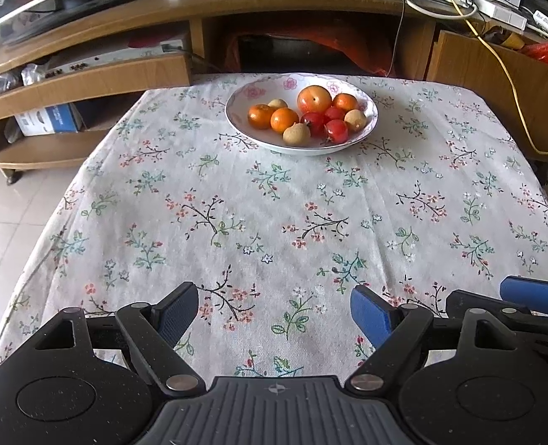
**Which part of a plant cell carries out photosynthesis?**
The chloroplast.

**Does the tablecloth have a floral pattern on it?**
Yes, it does.

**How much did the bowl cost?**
The photo can't show that.

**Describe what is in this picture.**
A bowl of round red, orange and tan produce sits at the far side of a table with a flowery white cloth, with black gripper fingers in the foreground and wooden shelving behind.

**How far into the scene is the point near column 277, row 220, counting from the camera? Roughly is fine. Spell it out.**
Two hundred ninety-two millimetres

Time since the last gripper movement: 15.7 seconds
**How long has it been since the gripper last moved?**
15.7 seconds

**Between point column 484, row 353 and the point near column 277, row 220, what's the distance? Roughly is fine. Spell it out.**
Two hundred thirty-nine millimetres

